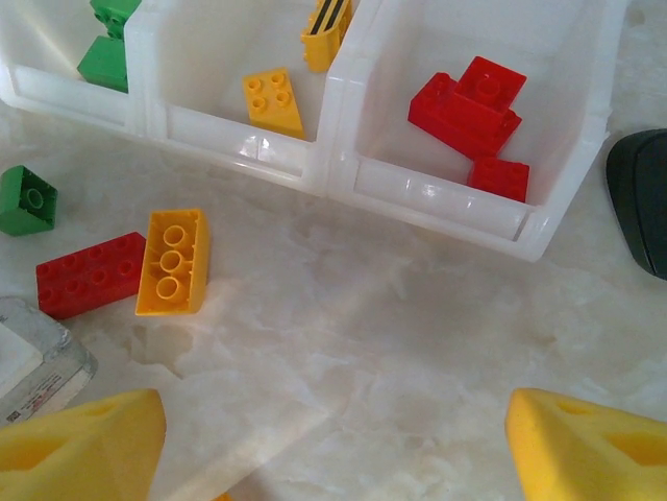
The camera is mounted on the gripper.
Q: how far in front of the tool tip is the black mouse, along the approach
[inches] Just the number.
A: 5.8
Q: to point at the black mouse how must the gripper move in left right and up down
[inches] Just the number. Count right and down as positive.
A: (6.7, -0.1)
